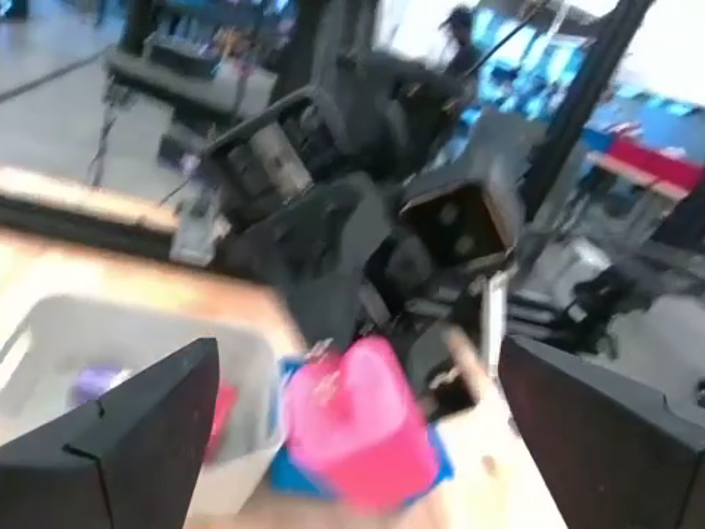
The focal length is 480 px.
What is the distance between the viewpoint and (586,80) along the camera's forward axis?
1.996ft

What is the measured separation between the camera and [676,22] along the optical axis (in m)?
4.040

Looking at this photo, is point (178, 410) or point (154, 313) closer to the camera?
point (178, 410)

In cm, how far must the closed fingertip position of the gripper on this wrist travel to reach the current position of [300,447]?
4.3

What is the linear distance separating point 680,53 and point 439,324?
16.255 feet

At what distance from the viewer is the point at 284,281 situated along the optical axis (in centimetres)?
18.9

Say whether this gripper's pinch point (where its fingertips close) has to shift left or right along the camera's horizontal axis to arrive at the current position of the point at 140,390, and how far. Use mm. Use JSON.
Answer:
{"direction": "left", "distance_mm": 36}

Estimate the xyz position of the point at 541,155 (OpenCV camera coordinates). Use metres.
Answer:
(0.246, -0.144, 0.646)

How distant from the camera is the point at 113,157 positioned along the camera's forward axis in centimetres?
272.2

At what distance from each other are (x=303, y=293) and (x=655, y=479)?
12.9 cm

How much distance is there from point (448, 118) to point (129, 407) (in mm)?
246

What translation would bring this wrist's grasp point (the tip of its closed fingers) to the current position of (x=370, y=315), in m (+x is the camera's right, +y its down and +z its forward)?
(0.007, 0.004, 0.118)

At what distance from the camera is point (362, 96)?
27.4 cm

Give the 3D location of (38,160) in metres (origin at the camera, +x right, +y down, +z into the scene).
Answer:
(-1.732, -0.573, 2.483)

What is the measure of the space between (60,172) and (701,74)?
472.6 centimetres

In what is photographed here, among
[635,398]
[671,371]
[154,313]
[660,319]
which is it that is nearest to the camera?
[635,398]

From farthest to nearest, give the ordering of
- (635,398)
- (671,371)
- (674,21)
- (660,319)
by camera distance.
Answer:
1. (674,21)
2. (660,319)
3. (671,371)
4. (635,398)

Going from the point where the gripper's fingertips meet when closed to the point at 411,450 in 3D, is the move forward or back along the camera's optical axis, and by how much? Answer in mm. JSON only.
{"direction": "forward", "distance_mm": 25}

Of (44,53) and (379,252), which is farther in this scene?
(44,53)

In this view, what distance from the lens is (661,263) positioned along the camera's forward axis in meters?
0.747

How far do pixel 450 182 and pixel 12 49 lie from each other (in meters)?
5.324

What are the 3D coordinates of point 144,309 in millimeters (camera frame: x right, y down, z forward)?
(-175, 38, 386)

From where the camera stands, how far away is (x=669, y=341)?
3.391m

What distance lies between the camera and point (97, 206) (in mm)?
637

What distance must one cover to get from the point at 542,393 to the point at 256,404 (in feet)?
1.126

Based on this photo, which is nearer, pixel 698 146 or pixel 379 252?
pixel 379 252

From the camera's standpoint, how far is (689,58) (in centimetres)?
403.6
